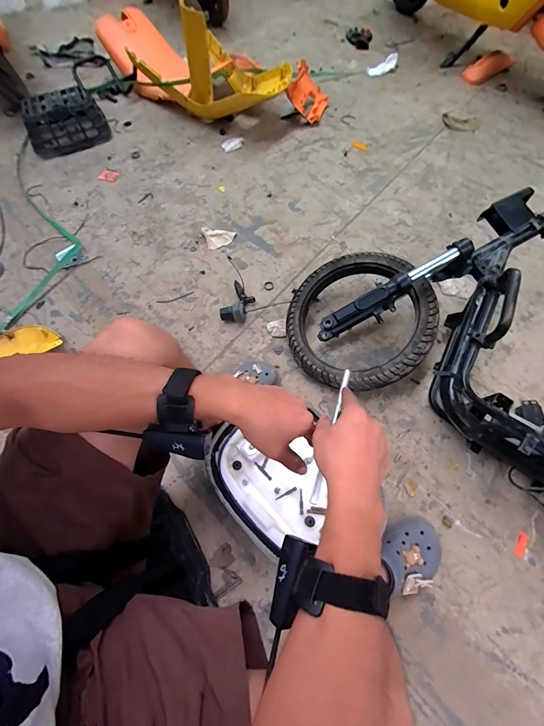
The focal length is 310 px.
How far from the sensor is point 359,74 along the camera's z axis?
1.463 metres

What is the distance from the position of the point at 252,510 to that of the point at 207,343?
0.464 meters

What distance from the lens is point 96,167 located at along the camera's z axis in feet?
3.685

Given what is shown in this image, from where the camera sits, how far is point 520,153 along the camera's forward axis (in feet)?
3.951

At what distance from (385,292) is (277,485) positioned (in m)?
0.471

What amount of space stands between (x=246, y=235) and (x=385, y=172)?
0.600 metres

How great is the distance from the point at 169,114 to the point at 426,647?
5.906 ft

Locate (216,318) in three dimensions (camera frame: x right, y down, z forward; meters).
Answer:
(-0.161, -0.129, 0.910)

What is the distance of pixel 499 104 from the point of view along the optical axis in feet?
4.441

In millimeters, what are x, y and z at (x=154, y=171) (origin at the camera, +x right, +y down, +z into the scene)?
(-429, -696, 1144)

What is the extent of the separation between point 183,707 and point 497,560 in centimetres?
66.2

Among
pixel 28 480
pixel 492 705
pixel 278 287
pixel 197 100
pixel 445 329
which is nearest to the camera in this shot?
pixel 28 480

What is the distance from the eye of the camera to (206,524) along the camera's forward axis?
704 millimetres

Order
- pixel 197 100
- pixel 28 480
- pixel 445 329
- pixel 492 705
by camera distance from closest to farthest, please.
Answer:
pixel 28 480 < pixel 492 705 < pixel 445 329 < pixel 197 100

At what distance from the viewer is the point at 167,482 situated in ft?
2.386

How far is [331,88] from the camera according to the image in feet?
4.522

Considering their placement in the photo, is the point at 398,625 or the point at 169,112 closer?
the point at 398,625

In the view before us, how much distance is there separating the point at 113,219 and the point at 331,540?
117.9 centimetres

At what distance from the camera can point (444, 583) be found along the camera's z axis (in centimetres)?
63.4

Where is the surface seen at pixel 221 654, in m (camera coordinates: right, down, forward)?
(-0.051, 0.295, 0.318)

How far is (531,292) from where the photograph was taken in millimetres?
925

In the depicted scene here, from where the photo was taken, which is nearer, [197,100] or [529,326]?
[529,326]
